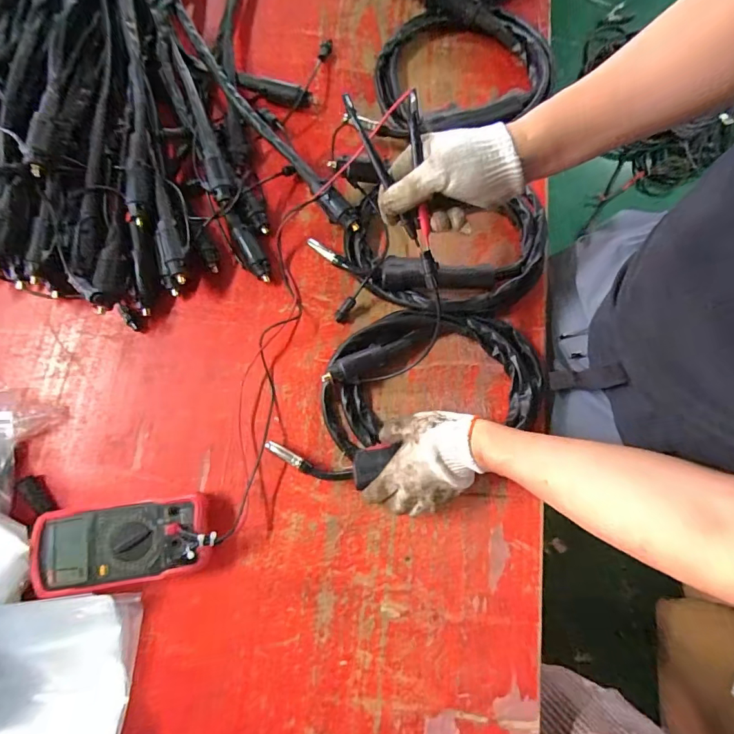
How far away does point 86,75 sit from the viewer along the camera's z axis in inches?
24.89

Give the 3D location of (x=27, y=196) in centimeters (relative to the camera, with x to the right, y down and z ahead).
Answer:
(-44.0, -22.1, 55.9)

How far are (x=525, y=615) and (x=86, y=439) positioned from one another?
62.8 centimetres

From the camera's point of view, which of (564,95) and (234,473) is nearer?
(564,95)

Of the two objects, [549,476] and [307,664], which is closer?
[549,476]

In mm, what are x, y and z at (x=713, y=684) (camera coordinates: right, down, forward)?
(738, 677, 919)

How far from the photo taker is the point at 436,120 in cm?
63.4

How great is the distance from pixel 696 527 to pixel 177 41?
88.8 centimetres

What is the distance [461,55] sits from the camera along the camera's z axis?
730 mm

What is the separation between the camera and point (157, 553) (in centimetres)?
51.9

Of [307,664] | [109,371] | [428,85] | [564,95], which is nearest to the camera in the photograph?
[564,95]

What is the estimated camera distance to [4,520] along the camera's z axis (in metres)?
0.511

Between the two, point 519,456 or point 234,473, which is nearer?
point 519,456

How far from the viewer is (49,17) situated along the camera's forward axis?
0.639 m

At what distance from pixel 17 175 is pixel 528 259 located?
0.695 metres

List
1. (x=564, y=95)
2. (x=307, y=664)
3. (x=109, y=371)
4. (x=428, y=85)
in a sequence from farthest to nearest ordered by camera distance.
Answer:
(x=428, y=85)
(x=109, y=371)
(x=307, y=664)
(x=564, y=95)

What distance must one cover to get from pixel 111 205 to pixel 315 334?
0.334 m

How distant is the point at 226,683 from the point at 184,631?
8.1 centimetres

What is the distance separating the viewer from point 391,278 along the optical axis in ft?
1.967

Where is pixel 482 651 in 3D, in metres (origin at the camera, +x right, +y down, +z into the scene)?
(0.146, 0.360, 0.547)

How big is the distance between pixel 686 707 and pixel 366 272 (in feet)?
4.102

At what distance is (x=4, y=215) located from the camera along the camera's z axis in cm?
54.9

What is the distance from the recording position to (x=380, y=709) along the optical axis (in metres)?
0.531
